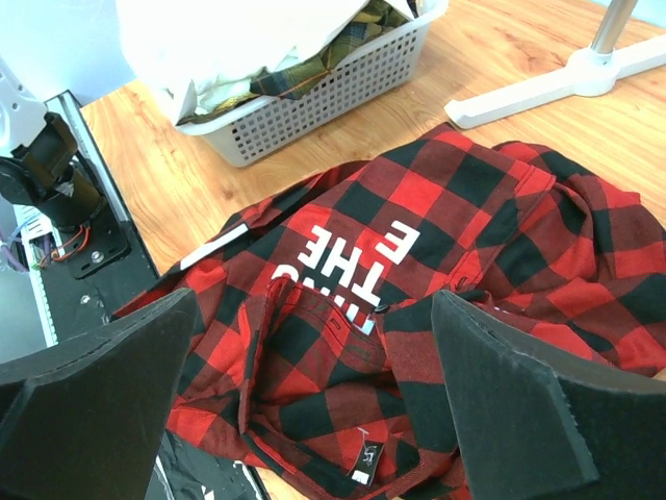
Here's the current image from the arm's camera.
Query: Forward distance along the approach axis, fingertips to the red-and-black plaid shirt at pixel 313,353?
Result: 3.0 in
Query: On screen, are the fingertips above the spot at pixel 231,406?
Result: yes
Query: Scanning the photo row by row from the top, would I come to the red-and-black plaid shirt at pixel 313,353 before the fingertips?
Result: no
